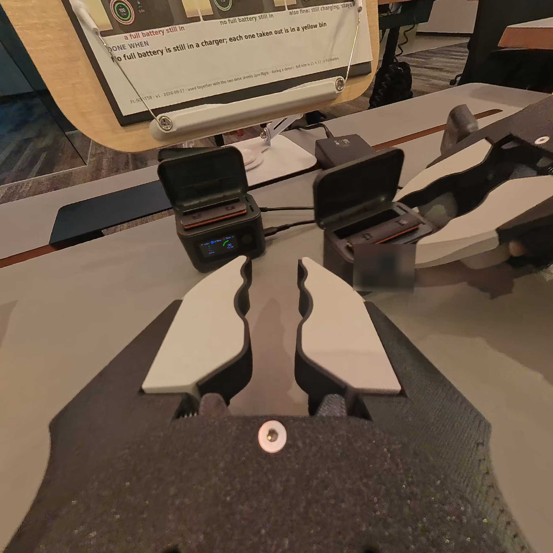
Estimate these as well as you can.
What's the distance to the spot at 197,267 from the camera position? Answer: I'd estimate 22.3 centimeters.
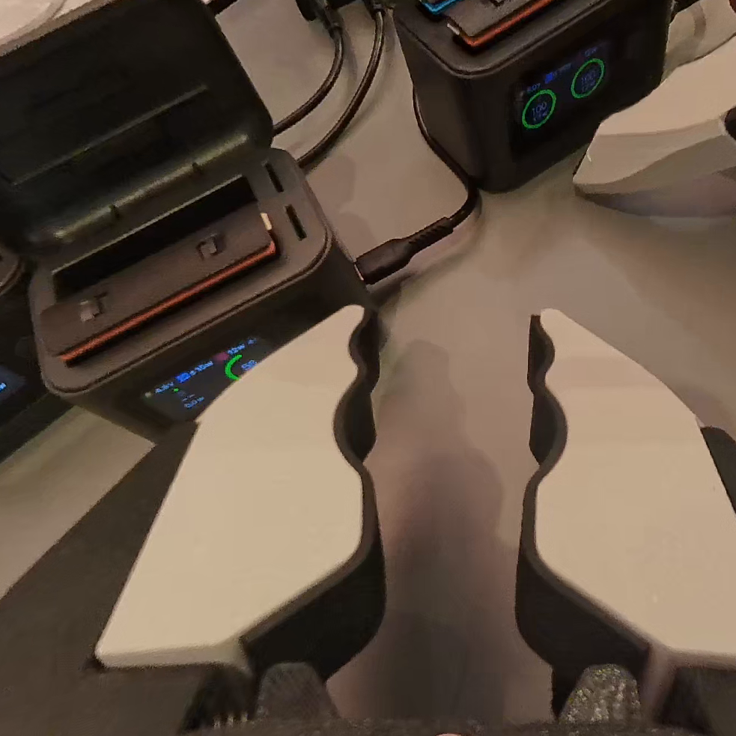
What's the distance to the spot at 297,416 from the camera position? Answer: I'd estimate 9.6 centimeters.
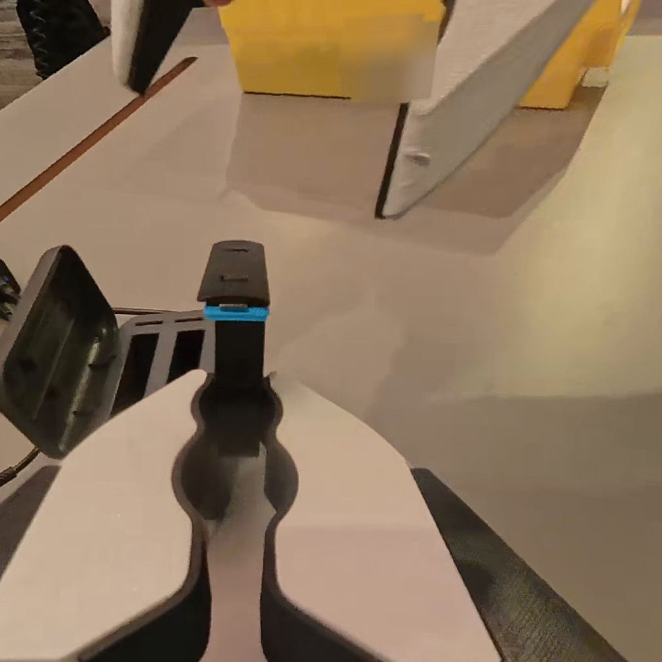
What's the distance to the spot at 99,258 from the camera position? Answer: I'd estimate 34.5 centimeters.
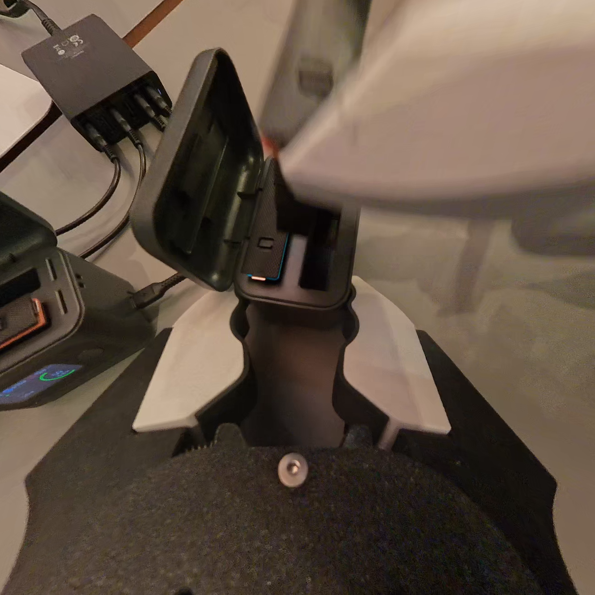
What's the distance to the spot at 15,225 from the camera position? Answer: I'd estimate 10.8 centimeters.
